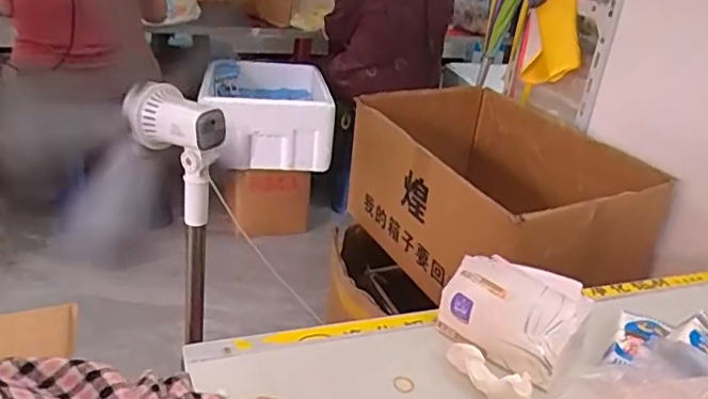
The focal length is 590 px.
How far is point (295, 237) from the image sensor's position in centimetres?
200.8

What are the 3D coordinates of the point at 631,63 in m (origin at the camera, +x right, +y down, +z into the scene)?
(0.520, -0.254, 1.109)

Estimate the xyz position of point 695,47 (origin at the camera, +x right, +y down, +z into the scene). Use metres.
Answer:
(0.632, -0.281, 1.097)

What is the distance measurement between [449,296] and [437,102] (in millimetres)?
727

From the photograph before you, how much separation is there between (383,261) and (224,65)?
3.244 ft

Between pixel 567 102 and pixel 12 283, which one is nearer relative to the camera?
pixel 567 102

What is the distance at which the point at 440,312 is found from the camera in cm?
62.0

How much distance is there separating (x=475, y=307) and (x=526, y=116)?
74.9cm

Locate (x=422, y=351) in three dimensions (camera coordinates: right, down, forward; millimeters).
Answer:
(68, 150, 587)

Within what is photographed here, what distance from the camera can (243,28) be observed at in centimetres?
182.8

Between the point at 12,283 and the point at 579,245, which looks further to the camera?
the point at 12,283

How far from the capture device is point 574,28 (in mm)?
1175

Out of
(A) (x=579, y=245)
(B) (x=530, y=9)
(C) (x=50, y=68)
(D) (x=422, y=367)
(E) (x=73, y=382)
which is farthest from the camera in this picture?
(C) (x=50, y=68)

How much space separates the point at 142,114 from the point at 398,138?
0.468m

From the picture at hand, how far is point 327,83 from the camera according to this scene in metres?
1.977

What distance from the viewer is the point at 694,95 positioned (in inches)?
45.16

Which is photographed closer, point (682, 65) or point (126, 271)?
point (682, 65)

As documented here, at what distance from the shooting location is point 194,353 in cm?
56.6

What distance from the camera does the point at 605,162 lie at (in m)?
1.100

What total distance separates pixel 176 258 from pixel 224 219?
0.751 ft

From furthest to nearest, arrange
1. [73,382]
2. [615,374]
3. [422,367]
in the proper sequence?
1. [422,367]
2. [615,374]
3. [73,382]

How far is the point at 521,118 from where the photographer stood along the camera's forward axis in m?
1.241

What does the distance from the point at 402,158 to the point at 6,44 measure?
4.500 ft
